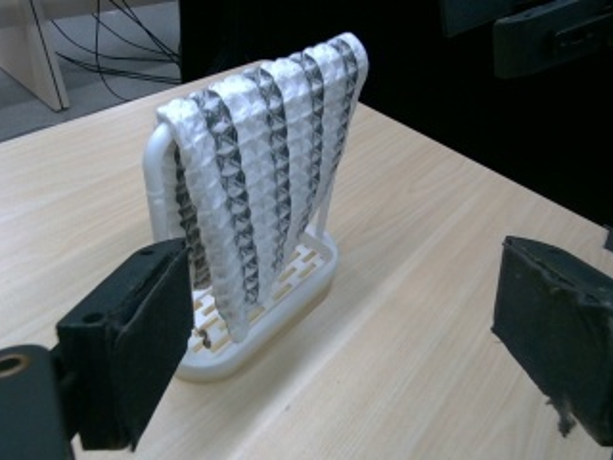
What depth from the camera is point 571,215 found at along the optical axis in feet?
1.577

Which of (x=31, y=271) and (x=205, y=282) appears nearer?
(x=205, y=282)

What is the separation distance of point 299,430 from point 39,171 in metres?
0.353

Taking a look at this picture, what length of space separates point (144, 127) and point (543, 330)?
1.635 ft

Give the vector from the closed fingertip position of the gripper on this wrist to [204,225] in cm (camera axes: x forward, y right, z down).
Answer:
(7.1, -5.6, -1.0)

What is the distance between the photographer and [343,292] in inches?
14.06

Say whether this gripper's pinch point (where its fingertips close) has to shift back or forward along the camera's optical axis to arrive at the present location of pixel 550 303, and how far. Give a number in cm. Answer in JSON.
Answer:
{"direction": "back", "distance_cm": 3.8}

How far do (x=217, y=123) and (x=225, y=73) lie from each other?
49.6cm

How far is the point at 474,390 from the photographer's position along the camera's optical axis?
30.7 cm

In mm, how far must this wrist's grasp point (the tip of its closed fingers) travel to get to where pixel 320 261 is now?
250

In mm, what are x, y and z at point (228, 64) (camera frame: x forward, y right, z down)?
(1464, -272, -583)

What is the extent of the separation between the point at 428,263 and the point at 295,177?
0.214 m

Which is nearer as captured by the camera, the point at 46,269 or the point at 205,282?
the point at 205,282

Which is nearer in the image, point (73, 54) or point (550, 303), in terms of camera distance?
point (550, 303)

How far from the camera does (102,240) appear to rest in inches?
14.26

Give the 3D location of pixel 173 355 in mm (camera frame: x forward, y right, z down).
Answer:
(84, -27, 25)

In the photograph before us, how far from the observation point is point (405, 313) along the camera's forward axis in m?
0.350

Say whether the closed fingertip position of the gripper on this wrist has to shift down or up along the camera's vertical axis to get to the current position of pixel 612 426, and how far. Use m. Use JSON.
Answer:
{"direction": "down", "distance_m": 0.023}

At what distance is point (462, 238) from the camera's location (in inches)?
16.84

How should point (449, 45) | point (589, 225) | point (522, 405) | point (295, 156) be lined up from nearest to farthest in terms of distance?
point (295, 156) < point (522, 405) < point (589, 225) < point (449, 45)

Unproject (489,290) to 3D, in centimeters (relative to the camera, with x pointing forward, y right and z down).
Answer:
(38.1, 16.9, 5.6)

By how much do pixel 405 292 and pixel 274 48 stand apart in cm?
126.6

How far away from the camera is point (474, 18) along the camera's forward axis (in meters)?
0.227

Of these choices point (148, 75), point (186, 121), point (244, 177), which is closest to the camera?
point (186, 121)

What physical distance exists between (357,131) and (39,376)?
526 millimetres

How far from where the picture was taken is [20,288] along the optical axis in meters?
0.317

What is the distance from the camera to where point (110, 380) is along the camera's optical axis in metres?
0.064
